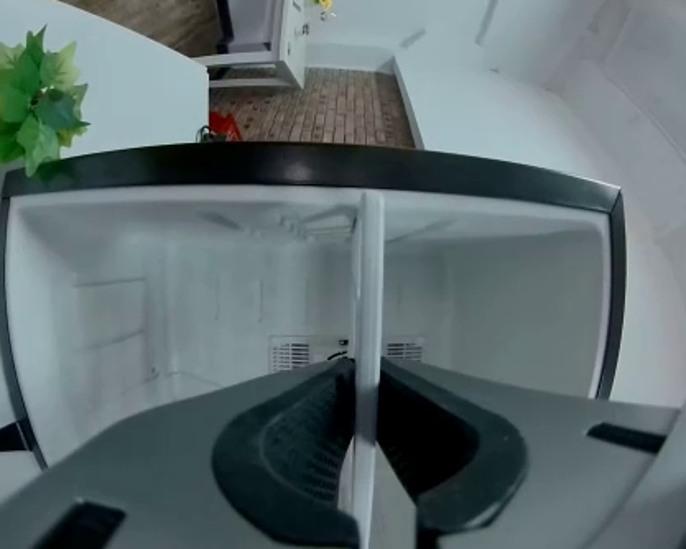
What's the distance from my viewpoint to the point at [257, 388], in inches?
3.3 in from the camera.

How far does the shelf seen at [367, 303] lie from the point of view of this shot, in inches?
Depth: 3.6 in.

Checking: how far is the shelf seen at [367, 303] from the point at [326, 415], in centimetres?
It's about 4.5 cm.

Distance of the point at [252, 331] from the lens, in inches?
Around 12.4 in.

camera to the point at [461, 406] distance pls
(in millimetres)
Close to 68 mm.

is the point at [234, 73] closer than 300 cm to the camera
Yes

